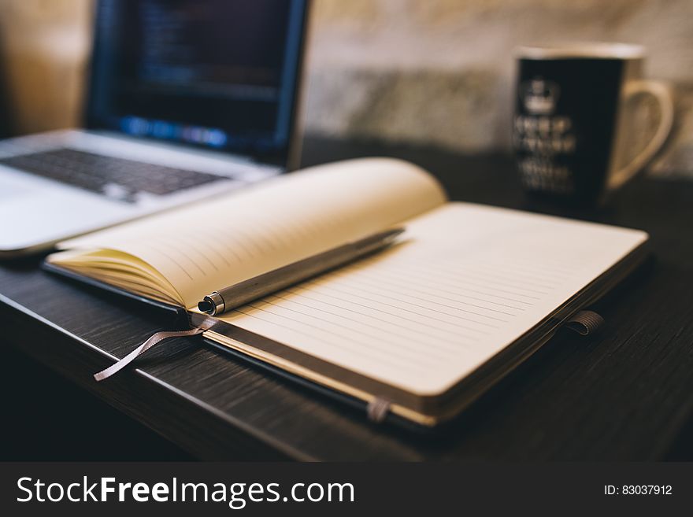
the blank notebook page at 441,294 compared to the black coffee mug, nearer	the blank notebook page
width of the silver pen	0.9cm
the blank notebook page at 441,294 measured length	19.3cm
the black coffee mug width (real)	10.1cm
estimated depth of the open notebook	41.8cm
